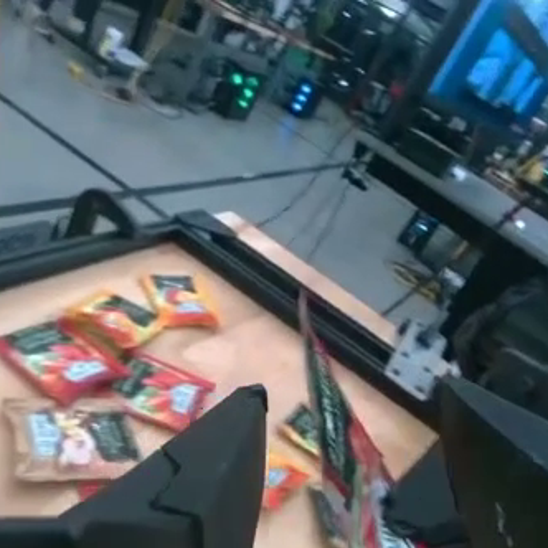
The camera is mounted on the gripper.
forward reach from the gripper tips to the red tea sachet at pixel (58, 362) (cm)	23.6
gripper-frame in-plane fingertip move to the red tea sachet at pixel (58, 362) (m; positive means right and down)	-0.178, 0.110
